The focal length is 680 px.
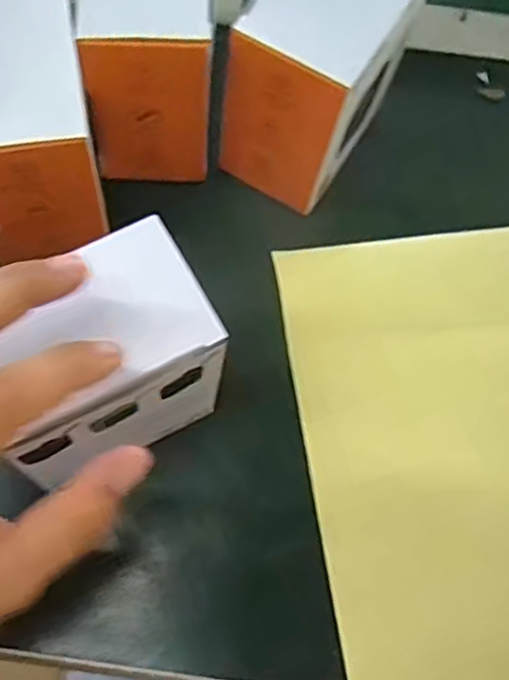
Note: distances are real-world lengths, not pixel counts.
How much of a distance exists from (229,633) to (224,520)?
0.252 feet

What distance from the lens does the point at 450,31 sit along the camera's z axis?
0.47 meters

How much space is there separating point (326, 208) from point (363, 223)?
3.5cm

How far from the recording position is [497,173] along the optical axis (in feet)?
1.79

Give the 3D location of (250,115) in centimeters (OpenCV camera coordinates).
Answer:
(-0.3, -11.7, 37.0)

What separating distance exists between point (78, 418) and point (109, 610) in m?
0.27

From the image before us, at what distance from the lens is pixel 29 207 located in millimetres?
327

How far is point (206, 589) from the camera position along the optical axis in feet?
1.55

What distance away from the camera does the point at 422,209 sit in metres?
0.59

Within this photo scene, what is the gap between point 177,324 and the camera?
10.70 inches

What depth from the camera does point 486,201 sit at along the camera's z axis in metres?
0.56

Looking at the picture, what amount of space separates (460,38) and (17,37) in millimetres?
287

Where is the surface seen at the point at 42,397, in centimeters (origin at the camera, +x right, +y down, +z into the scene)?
(-6.5, 1.8, 20.2)

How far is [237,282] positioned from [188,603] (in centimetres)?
22.7

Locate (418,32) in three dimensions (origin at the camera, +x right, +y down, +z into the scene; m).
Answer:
(0.105, -0.198, 0.469)

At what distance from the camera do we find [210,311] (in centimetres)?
27.4

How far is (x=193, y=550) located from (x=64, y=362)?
1.010 ft

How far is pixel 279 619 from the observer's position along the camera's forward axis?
1.504 ft
